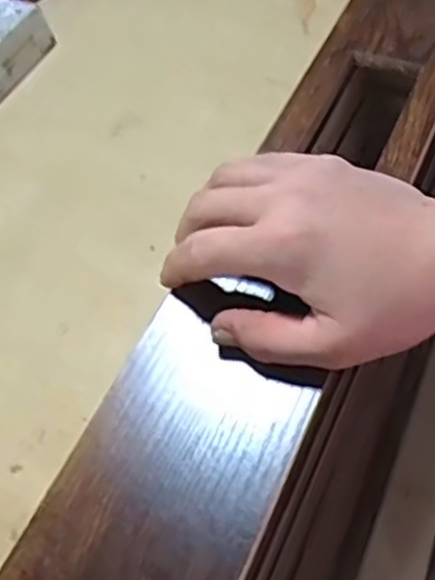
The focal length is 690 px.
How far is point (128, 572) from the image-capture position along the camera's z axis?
0.28m

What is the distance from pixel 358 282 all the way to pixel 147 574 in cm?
13.0

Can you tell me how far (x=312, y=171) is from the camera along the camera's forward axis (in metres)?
0.31

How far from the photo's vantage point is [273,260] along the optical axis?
28.1 centimetres

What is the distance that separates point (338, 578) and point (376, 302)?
0.26m

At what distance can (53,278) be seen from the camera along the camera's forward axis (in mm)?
649

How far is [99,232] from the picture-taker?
0.65 metres

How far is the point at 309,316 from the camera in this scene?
0.29 metres

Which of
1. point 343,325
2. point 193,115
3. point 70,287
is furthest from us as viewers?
point 193,115

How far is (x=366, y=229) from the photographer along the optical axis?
0.28 metres

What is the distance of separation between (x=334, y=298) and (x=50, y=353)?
1.292 ft

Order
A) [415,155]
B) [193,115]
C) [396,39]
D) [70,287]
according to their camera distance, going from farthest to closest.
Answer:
1. [193,115]
2. [70,287]
3. [396,39]
4. [415,155]

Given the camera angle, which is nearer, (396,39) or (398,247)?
(398,247)

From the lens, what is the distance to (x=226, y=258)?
291 millimetres

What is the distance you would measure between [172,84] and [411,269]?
515 millimetres

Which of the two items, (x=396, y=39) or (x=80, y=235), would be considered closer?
(x=396, y=39)

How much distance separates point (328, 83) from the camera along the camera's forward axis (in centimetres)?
38.3

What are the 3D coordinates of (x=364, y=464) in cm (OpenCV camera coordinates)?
(9.6, 11.0, 46.8)

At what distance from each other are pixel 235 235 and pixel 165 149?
0.42 meters

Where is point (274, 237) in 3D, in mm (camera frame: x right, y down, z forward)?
(23, -22, 280)

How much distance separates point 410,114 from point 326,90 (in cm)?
5.2

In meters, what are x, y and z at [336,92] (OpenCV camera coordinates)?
(0.069, -0.115, 0.386)

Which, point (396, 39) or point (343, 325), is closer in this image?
point (343, 325)
